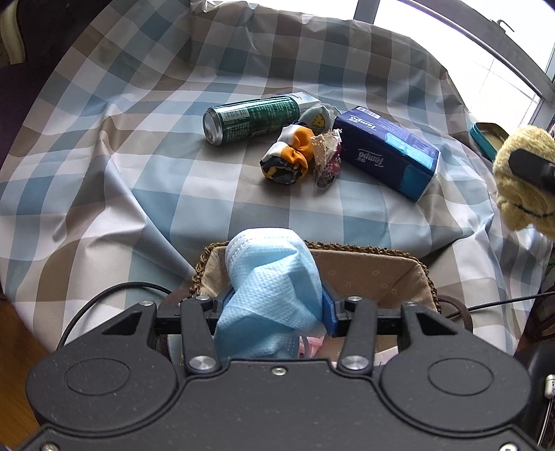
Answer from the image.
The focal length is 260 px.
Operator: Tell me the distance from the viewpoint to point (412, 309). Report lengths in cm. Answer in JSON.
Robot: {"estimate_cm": 8.9}
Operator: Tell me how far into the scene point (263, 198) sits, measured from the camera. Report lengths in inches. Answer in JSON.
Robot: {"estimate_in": 11.4}
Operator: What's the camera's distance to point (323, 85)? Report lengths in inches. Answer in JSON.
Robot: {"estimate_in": 22.2}
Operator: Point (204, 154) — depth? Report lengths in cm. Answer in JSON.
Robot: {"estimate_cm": 32.2}
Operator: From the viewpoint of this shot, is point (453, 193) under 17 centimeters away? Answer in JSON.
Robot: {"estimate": false}
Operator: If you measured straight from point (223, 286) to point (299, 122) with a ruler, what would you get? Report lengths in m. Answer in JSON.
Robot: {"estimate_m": 0.238}
